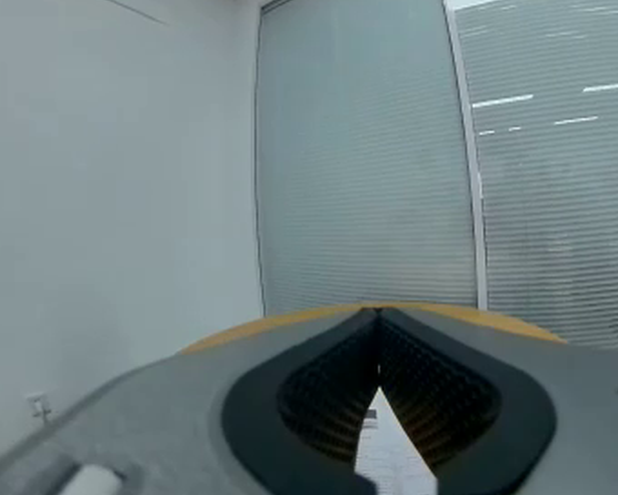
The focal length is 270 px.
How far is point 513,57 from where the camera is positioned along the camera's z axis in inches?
25.55

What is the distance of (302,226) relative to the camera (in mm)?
1346

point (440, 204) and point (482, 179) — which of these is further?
point (440, 204)

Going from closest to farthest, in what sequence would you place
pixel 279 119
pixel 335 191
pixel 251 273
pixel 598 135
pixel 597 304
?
pixel 598 135, pixel 597 304, pixel 335 191, pixel 279 119, pixel 251 273

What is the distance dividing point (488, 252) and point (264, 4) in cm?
190.1

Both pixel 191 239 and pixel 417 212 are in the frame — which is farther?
pixel 191 239

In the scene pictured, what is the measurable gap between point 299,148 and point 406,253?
0.722 m

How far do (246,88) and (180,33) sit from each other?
51.8 cm

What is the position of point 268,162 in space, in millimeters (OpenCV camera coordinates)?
(-229, -440, 1439)

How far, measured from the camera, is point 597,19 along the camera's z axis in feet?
1.319

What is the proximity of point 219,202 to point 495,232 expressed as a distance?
1.358m

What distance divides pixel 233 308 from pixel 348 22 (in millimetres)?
1620

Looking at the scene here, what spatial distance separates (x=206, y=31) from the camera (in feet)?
4.554

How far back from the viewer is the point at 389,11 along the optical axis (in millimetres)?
905

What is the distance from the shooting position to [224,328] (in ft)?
5.057

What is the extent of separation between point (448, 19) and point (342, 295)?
129.9cm

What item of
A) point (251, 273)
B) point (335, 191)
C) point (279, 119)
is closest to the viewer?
point (335, 191)

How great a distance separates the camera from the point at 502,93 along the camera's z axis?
70.9cm

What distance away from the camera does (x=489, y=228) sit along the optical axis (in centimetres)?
83.6

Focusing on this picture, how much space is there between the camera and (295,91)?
127.9 centimetres

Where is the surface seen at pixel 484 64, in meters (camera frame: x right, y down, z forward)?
(0.635, -0.665, 0.721)

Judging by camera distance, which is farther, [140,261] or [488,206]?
[140,261]

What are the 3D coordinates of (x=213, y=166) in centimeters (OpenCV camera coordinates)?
(-54.3, -42.6, 149.8)
